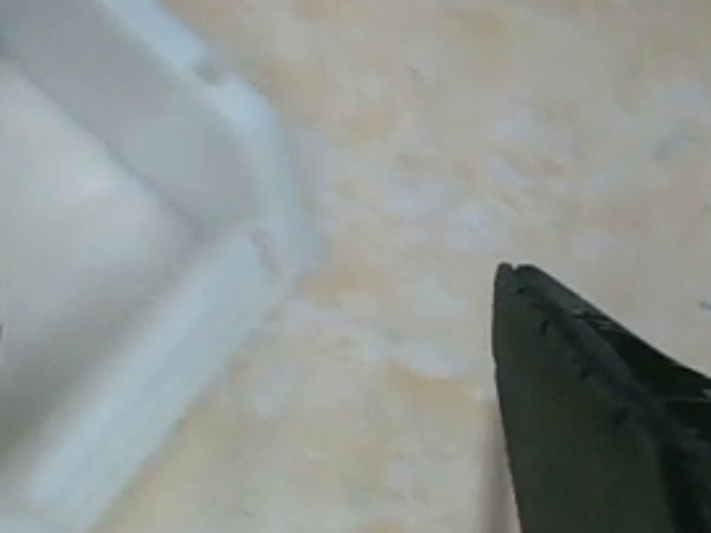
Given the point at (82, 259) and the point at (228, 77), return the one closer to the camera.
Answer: the point at (228, 77)
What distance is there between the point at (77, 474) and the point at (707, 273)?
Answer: 9.6 inches
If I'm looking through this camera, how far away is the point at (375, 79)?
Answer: 14.9 inches
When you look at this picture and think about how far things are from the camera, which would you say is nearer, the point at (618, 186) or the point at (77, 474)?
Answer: the point at (77, 474)
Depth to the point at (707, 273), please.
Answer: 16.5 inches
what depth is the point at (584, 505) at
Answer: 4.5 inches
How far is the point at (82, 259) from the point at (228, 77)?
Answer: 3.4 inches
